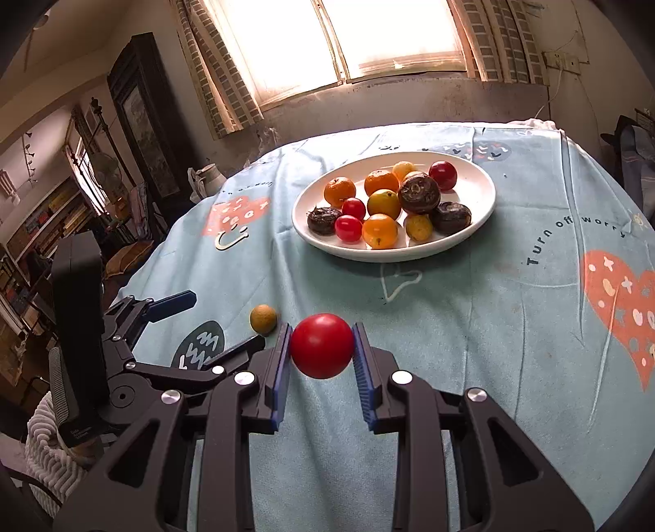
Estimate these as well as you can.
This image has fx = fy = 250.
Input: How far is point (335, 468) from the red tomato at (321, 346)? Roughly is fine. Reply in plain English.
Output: 91 millimetres or so.
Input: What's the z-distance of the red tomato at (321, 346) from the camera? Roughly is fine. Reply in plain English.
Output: Roughly 105 millimetres from the viewpoint.
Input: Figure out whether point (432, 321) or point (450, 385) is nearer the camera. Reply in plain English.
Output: Point (450, 385), by the look of it.
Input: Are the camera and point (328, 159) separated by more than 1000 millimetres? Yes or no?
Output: No
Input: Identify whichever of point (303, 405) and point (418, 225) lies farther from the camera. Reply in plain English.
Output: My answer is point (418, 225).
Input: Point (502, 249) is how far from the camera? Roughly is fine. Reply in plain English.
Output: 198 millimetres.
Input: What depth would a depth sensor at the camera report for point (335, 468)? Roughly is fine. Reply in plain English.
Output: I'd estimate 118 millimetres.
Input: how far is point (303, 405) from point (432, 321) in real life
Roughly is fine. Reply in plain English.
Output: Just about 115 millimetres.
